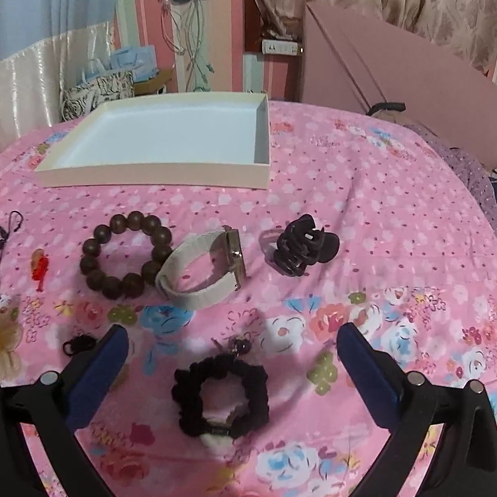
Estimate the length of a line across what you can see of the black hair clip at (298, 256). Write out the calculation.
Physical size ≈ 4.5 cm
Edges: (285, 273), (319, 230)
Size in the image = √((319 − 285)² + (273 − 230)²) = 55 px
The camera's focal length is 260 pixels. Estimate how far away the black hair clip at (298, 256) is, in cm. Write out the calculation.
Distance from the camera = focal length × physical size / size in the image = 260 × 4.5 / 55 = 21.3 cm
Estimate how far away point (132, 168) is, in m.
0.27
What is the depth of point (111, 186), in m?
0.29
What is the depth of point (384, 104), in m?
0.80
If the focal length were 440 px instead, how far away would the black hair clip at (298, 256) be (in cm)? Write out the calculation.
Distance from the camera = focal length × physical size / size in the image = 440 × 4.5 / 55 = 36.0 cm
